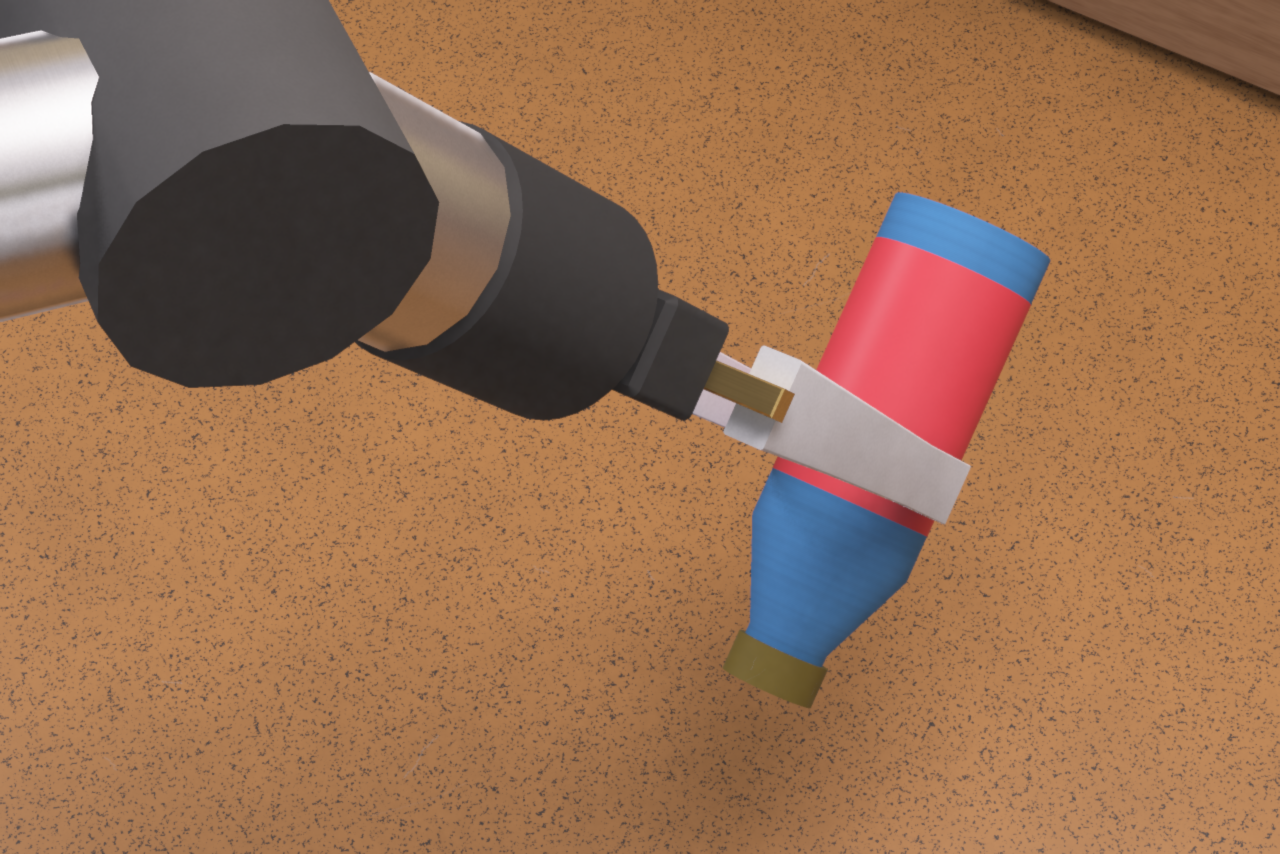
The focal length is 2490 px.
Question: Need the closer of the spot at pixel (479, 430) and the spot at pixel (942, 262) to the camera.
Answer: spot at pixel (942, 262)

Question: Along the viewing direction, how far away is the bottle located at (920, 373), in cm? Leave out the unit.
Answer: 74.3

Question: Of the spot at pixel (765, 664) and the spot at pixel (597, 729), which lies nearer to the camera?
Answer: spot at pixel (765, 664)

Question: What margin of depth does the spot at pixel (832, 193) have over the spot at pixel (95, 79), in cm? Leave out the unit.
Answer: 55.4

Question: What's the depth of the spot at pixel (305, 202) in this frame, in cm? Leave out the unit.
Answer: 51.2

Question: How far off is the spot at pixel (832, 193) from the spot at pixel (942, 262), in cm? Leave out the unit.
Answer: 32.4

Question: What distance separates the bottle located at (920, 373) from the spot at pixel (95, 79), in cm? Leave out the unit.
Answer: 30.9

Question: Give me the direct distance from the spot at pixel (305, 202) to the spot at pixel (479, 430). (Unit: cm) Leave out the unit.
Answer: 48.1

